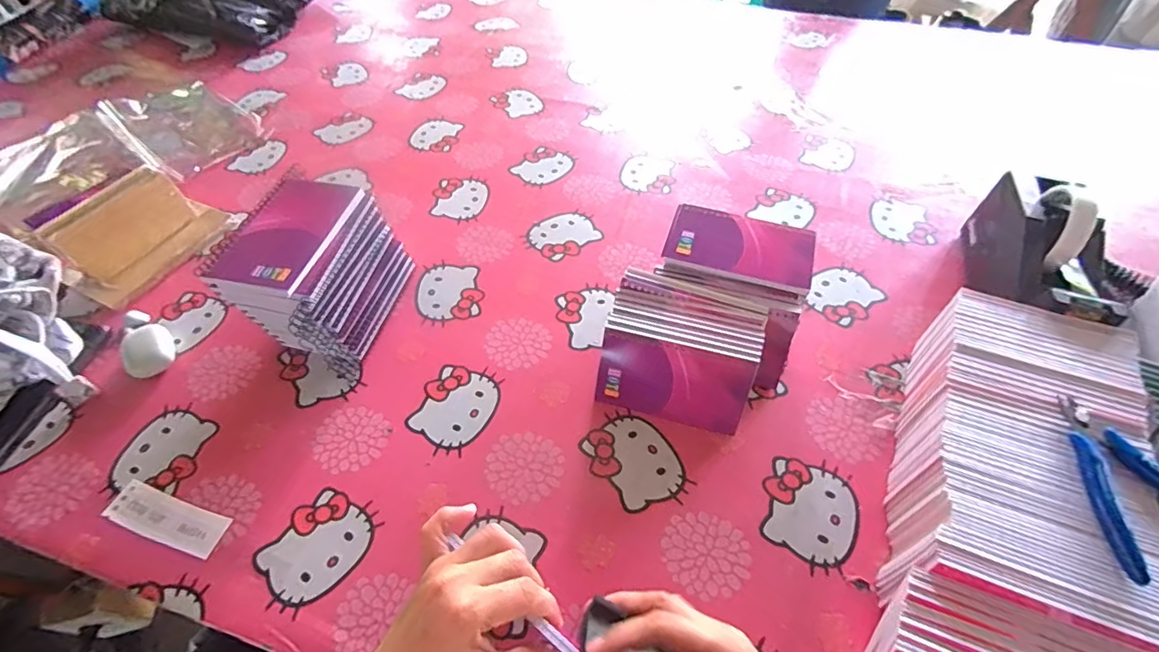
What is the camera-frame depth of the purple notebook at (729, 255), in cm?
46.7
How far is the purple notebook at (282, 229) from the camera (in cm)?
44.0
